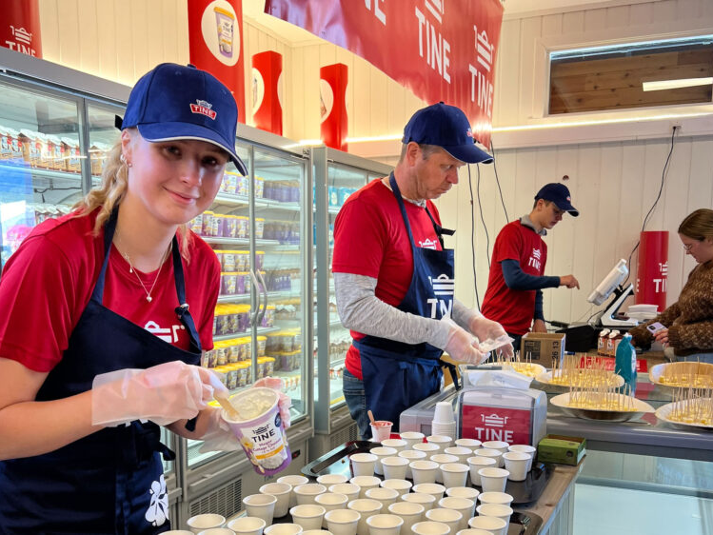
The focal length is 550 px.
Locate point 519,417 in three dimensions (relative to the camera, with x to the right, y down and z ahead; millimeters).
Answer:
(477, 440, 1619)

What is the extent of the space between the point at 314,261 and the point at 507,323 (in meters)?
1.55

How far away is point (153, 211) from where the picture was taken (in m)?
1.19

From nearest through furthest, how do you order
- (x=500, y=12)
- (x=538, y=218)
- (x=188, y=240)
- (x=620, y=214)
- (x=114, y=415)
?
(x=114, y=415) → (x=188, y=240) → (x=500, y=12) → (x=538, y=218) → (x=620, y=214)

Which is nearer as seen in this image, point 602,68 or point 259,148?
point 259,148

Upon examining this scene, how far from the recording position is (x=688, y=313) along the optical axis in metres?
3.22

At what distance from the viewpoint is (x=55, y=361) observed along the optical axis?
1066 mm

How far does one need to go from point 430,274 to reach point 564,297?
340 centimetres

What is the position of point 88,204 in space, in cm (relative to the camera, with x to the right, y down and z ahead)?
(-60, -14, 123)

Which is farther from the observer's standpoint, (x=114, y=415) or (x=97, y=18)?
(x=97, y=18)

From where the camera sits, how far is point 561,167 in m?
5.17

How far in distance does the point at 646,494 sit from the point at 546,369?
0.71m

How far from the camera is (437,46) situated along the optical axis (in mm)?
2537

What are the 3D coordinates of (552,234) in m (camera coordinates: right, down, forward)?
(1.86, -0.31, 5.24)

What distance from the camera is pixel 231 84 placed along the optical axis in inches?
131

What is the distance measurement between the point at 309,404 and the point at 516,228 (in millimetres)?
2087

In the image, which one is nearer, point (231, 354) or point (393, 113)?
point (231, 354)

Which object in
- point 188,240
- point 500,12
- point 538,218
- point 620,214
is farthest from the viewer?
point 620,214

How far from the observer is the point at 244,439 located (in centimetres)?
113

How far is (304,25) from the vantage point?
144cm

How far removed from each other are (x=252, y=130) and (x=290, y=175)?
82 cm

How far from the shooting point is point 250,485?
375 centimetres

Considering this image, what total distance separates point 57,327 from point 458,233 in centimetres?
486
